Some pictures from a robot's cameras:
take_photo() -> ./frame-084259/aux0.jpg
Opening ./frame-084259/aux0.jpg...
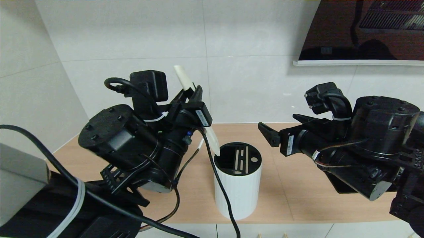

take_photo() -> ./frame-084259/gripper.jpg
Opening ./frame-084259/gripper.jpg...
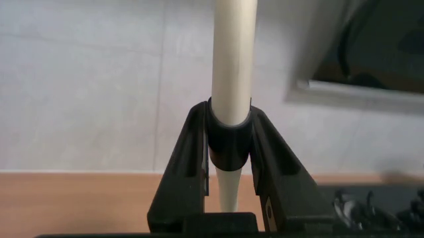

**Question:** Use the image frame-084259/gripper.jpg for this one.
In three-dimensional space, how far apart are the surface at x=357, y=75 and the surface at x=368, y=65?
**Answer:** 4.1 cm

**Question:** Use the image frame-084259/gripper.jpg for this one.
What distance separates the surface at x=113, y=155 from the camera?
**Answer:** 70.1 cm

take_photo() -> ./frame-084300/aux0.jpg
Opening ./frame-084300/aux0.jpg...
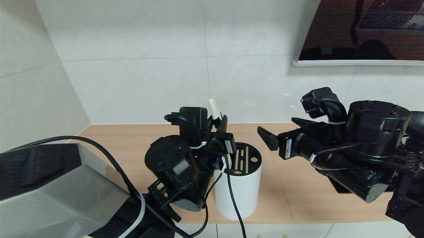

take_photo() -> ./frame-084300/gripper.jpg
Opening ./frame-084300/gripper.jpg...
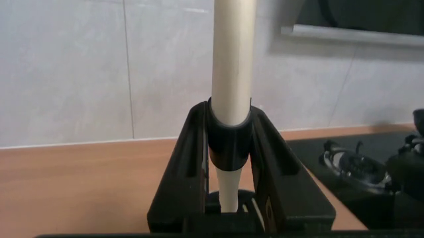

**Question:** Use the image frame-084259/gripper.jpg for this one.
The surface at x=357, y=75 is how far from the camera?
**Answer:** 70.0 cm

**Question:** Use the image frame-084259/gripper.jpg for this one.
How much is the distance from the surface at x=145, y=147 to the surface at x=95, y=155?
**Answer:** 15.7 cm

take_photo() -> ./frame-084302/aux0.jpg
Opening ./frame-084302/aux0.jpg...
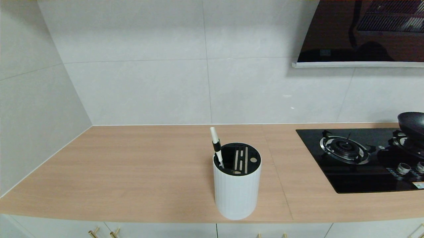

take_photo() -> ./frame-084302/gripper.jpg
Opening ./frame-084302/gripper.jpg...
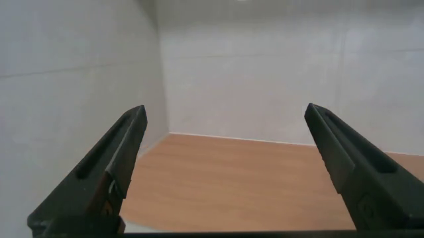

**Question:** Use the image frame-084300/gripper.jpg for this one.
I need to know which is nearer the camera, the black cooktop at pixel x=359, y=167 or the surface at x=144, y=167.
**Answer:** The surface at x=144, y=167

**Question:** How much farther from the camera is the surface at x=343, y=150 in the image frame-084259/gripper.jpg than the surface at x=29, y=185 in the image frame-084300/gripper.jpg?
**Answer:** 49.3 cm

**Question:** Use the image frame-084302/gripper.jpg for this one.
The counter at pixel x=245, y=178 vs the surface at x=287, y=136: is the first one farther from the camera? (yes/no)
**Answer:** No

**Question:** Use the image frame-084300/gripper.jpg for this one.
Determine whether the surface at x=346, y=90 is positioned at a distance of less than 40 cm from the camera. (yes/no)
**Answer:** No

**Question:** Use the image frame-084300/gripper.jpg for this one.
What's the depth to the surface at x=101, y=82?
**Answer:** 59.9 cm

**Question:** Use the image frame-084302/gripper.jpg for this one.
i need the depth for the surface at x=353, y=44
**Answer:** 79.2 cm

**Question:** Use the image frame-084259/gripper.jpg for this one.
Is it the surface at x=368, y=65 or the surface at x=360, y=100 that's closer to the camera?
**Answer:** The surface at x=368, y=65

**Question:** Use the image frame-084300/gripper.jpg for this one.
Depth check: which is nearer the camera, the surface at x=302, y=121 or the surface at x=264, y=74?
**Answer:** The surface at x=264, y=74

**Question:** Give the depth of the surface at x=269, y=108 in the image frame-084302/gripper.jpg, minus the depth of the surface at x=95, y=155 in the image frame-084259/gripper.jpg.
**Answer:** 27.5 cm

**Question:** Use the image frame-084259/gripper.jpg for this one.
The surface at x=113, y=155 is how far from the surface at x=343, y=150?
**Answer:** 94.0 cm

